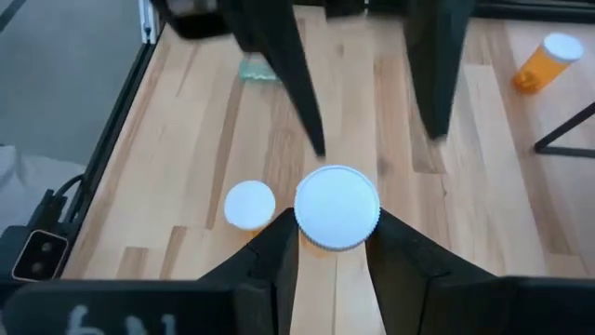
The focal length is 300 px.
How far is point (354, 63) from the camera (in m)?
0.433
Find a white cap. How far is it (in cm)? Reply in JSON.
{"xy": [337, 201], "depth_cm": 9.2}
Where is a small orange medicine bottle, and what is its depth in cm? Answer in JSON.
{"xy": [559, 51], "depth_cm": 35.9}
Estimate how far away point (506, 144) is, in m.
0.376
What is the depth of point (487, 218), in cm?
33.3
